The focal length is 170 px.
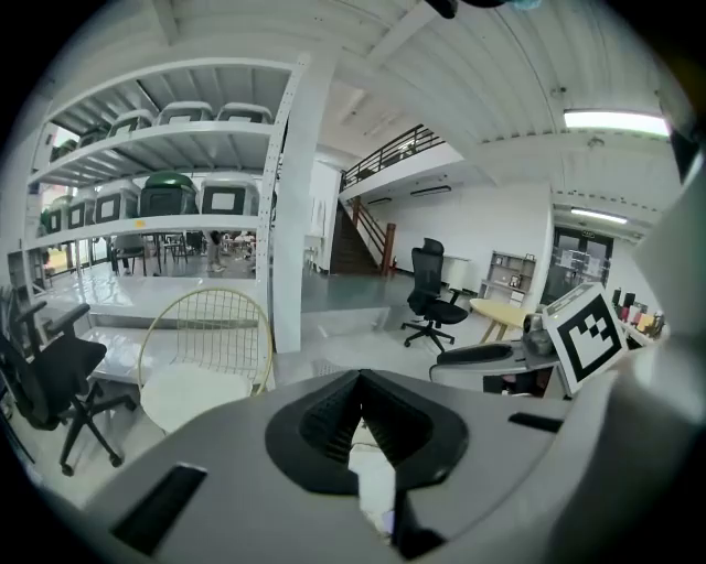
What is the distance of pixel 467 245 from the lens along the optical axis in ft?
10.683

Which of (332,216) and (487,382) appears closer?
(487,382)

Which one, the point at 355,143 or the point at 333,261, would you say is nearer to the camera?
the point at 333,261

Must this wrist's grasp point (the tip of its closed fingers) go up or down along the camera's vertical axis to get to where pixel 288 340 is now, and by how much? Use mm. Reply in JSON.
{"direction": "down", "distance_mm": 402}

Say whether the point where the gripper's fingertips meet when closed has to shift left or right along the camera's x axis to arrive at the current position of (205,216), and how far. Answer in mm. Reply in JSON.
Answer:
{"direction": "left", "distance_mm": 617}

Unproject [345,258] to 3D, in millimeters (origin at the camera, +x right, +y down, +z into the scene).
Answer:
(-241, -705, 4046)

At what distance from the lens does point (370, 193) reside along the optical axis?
489.7cm

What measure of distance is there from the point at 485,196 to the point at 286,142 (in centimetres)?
386.7

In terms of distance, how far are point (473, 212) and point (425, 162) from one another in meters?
1.522

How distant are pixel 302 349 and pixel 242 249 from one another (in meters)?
4.594

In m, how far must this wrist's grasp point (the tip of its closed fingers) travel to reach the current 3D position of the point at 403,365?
1.466

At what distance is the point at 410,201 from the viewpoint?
462.9 cm

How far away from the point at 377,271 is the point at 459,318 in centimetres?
282.9

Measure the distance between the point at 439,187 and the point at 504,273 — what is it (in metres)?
2.286

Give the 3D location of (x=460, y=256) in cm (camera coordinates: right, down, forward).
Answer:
(239.8, -70.8, 341.9)

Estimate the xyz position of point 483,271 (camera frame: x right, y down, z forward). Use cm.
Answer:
(266.0, -32.2, 296.3)

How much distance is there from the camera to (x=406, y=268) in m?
4.965

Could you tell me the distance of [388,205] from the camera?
549.9 cm

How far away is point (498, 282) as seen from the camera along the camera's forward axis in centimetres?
262.7

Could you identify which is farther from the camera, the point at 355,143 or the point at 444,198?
the point at 355,143

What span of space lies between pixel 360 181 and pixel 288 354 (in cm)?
553.7

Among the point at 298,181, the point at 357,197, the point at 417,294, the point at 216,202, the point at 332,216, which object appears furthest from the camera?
the point at 357,197

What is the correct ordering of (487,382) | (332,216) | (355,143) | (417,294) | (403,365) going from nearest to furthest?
1. (487,382)
2. (403,365)
3. (417,294)
4. (332,216)
5. (355,143)

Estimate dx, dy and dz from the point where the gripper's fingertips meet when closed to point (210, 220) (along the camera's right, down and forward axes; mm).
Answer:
(-601, -324, 416)

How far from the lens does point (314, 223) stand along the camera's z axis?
12.825 feet

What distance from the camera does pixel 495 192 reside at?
8.397 ft

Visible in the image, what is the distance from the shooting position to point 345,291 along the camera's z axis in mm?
2334
